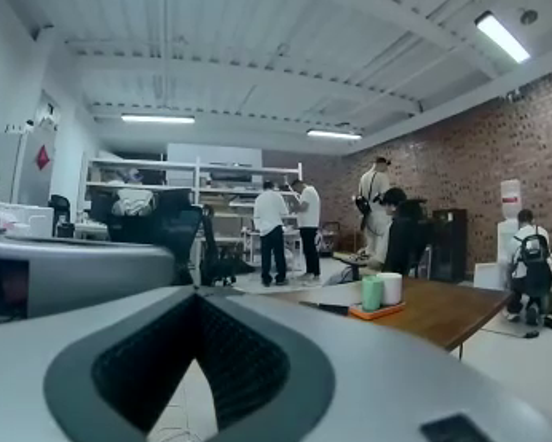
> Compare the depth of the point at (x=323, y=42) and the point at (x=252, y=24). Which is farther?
The point at (x=323, y=42), I'd say.
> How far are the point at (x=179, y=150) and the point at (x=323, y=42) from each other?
I'd say 2.89 meters.
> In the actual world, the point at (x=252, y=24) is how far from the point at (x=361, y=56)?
Roughly 1.48 meters in a straight line.
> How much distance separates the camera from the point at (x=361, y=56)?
Looks like 2.67 meters.
